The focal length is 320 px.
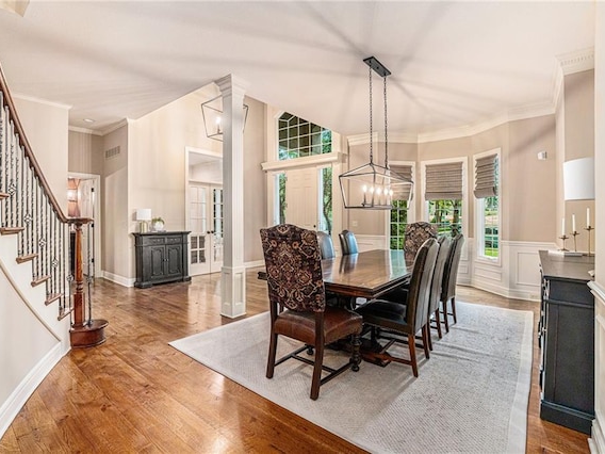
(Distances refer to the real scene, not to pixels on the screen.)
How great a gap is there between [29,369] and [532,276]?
237 inches

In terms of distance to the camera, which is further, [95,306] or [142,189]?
[142,189]

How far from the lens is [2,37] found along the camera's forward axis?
282 centimetres

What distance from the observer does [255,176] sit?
7797mm

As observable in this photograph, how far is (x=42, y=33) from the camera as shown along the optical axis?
9.16 feet

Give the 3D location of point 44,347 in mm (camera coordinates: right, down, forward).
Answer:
(-2040, 954, 2453)

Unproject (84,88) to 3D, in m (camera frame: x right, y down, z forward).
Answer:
(-2.83, -1.79, 4.06)

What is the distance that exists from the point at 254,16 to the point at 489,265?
5.09 metres

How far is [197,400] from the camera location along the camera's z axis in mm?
2144

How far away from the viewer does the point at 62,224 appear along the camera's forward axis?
10.5 feet

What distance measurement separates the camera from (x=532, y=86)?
165 inches

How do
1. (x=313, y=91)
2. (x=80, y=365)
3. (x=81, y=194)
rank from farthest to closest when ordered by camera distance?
(x=81, y=194) → (x=313, y=91) → (x=80, y=365)

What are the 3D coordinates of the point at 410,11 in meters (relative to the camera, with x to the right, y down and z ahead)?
(0.84, -1.69, 2.58)

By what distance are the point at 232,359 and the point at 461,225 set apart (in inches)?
192

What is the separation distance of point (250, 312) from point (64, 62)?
11.5 ft

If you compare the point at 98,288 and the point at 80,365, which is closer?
the point at 80,365

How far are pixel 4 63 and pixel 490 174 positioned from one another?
21.6ft

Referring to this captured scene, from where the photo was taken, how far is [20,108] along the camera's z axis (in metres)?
4.30

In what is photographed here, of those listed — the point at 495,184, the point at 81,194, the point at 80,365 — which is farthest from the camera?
the point at 81,194

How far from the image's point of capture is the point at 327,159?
6.82m

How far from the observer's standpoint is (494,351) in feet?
10.00

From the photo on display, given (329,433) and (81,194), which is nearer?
(329,433)

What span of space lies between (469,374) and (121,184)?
19.2 ft
